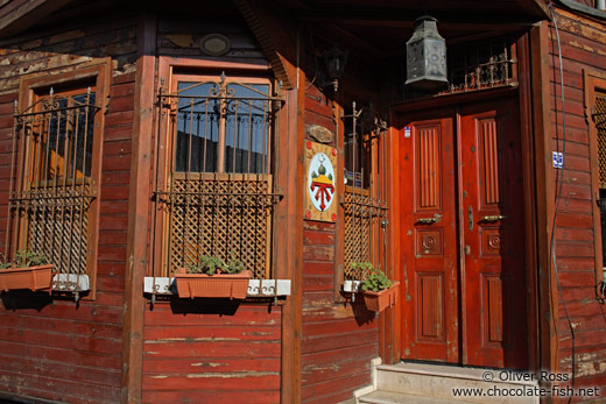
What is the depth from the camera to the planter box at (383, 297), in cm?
510.9
